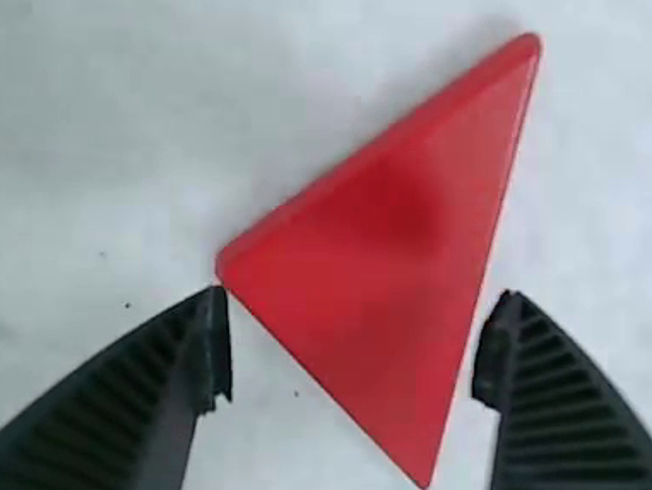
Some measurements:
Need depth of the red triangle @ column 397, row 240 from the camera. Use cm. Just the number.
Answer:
14.4
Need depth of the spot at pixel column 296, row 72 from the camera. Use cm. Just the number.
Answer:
13.2
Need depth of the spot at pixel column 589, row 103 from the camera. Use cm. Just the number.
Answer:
13.5
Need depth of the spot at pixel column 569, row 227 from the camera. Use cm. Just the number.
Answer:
14.7
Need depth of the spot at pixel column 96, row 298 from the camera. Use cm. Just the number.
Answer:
15.4
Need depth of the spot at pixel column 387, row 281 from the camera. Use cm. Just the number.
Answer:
14.7
